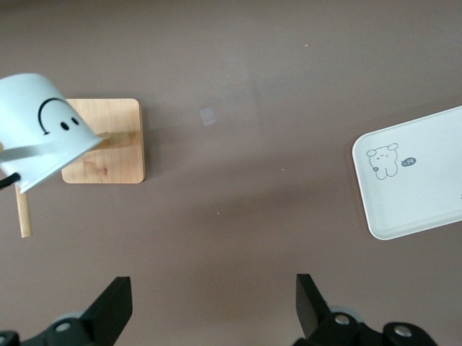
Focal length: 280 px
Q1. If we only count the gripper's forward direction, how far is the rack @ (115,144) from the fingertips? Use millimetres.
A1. The rack @ (115,144) is 368 mm ahead.

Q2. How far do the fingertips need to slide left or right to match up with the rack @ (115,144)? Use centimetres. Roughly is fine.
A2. 21 cm to the left.

